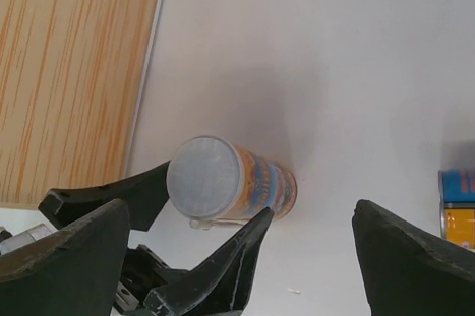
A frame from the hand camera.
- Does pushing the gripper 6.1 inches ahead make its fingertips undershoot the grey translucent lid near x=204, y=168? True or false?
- False
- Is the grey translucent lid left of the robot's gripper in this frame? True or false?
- True
